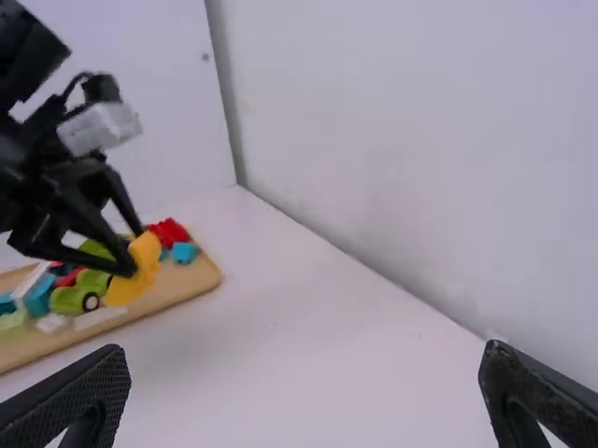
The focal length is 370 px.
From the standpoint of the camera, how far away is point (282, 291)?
533 mm

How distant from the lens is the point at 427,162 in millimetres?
441

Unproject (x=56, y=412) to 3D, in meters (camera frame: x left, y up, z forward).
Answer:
(0.046, -0.035, 0.069)

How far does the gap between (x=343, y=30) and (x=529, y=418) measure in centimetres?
51.4

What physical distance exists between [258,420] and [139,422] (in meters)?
0.119

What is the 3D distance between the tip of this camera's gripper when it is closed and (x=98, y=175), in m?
0.279

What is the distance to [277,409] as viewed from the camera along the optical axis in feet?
1.185

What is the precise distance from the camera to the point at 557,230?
335 mm

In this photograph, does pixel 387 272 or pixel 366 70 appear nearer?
pixel 366 70

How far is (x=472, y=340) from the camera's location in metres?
0.422

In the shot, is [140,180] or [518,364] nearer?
[518,364]

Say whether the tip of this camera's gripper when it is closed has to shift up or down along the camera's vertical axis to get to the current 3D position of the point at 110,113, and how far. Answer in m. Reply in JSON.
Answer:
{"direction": "up", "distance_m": 0.115}

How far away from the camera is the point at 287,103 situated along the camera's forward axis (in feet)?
2.193

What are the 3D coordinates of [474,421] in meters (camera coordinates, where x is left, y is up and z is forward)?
(-0.160, -0.178, 0.334)

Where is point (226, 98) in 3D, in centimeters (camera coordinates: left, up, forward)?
(17.6, 31.2, 87.7)

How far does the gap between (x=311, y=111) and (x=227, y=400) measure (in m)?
0.452

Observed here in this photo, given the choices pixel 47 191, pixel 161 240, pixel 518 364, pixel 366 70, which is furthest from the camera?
pixel 161 240

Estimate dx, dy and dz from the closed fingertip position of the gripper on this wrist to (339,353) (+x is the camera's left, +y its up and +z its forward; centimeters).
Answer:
(-4.5, -10.9, 32.5)

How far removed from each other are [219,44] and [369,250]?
0.583 metres

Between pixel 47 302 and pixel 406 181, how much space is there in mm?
532

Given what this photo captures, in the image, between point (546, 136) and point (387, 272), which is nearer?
point (546, 136)

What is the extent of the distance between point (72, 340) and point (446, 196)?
1.641ft

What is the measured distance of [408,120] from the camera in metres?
0.445

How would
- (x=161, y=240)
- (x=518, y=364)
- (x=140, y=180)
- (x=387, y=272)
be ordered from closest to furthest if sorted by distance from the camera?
1. (x=518, y=364)
2. (x=387, y=272)
3. (x=161, y=240)
4. (x=140, y=180)

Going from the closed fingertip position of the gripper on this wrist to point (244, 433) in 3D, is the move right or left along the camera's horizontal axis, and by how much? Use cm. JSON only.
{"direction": "left", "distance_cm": 5.3}

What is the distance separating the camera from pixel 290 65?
626 millimetres

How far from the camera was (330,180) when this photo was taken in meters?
0.628
